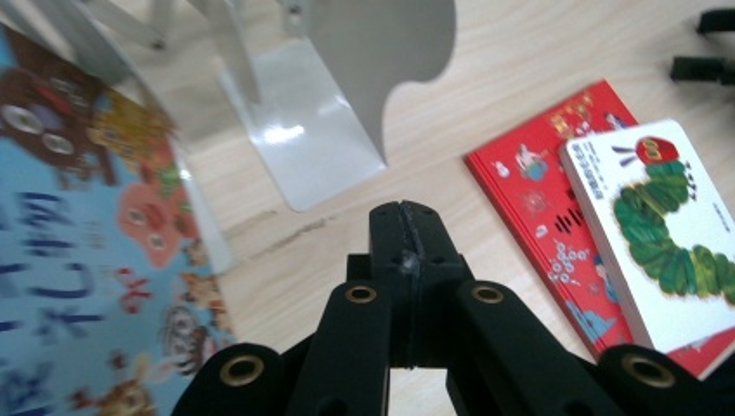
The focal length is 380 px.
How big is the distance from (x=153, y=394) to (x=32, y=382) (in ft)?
0.178

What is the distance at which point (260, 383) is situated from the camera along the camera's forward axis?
0.176 feet

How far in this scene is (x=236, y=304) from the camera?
26.3 cm

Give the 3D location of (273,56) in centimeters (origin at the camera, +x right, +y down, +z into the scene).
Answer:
(-8.0, -12.8, 31.7)

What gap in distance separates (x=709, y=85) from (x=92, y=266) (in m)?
0.561

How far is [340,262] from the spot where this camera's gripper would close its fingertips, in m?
0.175

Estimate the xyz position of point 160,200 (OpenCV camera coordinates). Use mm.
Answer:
(-131, -5, 236)

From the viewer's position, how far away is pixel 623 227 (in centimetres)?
30.4

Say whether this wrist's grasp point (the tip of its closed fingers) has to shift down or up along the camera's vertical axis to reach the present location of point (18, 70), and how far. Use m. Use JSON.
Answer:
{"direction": "up", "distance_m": 0.070}

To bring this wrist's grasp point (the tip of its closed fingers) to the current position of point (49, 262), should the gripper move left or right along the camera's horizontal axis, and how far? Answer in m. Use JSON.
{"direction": "left", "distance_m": 0.134}

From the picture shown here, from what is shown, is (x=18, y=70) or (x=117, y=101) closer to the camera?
(x=18, y=70)

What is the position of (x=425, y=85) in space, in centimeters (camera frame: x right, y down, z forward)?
(5.2, -11.0, 33.7)

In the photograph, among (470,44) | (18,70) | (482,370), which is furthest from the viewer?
(470,44)

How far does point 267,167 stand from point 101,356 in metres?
0.171

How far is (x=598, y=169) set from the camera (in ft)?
1.042

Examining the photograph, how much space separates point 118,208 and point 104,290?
0.158 feet

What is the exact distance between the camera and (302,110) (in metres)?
0.309

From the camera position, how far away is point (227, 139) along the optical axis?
292 millimetres

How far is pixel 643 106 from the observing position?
1.234 ft

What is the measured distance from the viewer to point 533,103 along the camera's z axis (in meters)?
0.353

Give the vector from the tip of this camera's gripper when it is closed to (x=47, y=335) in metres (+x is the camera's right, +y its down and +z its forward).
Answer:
(-0.124, 0.038, 0.020)

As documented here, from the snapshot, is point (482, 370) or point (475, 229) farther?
point (475, 229)

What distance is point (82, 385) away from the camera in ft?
0.454

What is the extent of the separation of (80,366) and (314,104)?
0.766ft

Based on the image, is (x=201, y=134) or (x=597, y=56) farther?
(x=597, y=56)

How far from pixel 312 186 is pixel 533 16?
29.1cm

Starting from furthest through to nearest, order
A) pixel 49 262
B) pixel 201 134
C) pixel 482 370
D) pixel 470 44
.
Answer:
pixel 470 44, pixel 201 134, pixel 49 262, pixel 482 370
